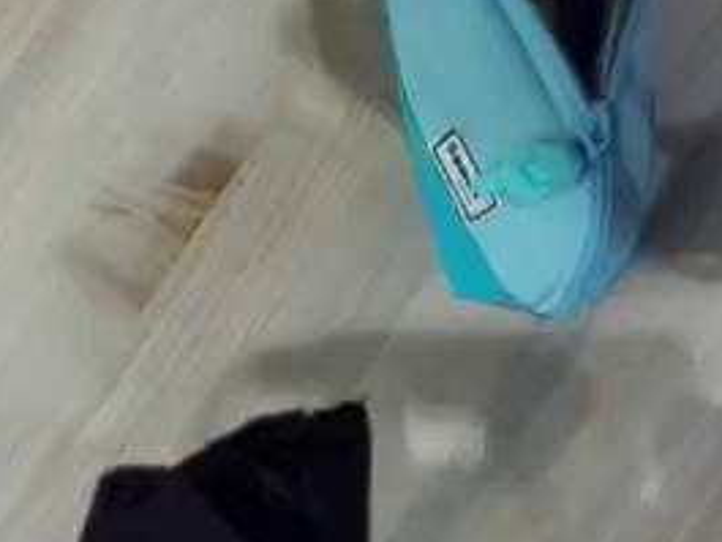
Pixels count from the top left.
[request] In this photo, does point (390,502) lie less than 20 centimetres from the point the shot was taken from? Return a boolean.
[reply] False
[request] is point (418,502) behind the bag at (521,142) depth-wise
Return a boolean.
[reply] True
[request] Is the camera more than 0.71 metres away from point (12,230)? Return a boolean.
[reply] False
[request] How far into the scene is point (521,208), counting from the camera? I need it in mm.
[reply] Roughly 348 millimetres.
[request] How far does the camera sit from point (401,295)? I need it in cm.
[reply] Roughly 40.6 centimetres.
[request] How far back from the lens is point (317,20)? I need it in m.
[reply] Roughly 0.424 metres.
